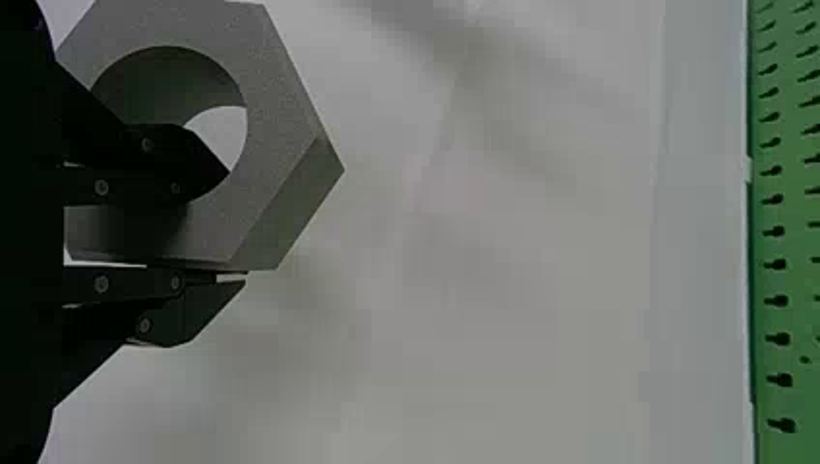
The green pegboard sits 66.6 centimeters from the camera.
